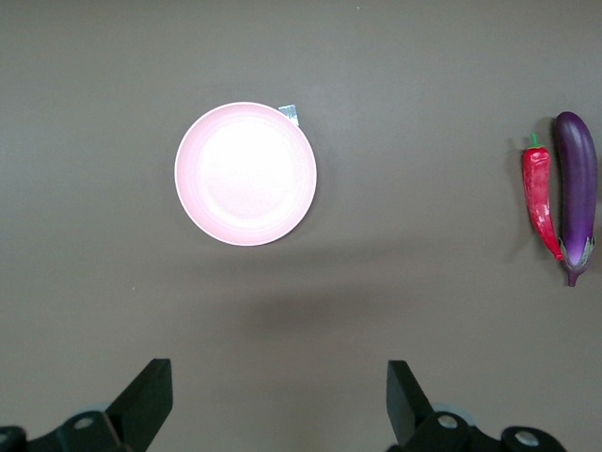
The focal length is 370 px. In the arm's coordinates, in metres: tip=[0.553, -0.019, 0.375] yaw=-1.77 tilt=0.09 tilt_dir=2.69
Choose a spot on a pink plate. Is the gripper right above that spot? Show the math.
Pink plate: pixel (245, 174)
Where the gripper would land: (302, 228)
Offset right in the image ≈ -0.079 m
Offset up in the image ≈ 0.080 m
Image right, in the arm's axes = (cos(yaw), sin(yaw)) = (cos(-1.77), sin(-1.77)) = (-0.198, -0.980)
Image up, in the arm's axes = (-sin(yaw), cos(yaw)) = (0.980, -0.198)
Move = offset right * image right + offset up * image up = -0.079 * (-0.198, -0.980) + 0.080 * (0.980, -0.198) = (0.094, 0.062) m
Goal = tip + move = (0.553, -0.019) + (0.094, 0.062) = (0.647, 0.043) m
Distance to move = sqrt(0.094^2 + 0.062^2) = 0.113 m
Lined up (within 0.02 m)? 0.113 >= 0.02, so no
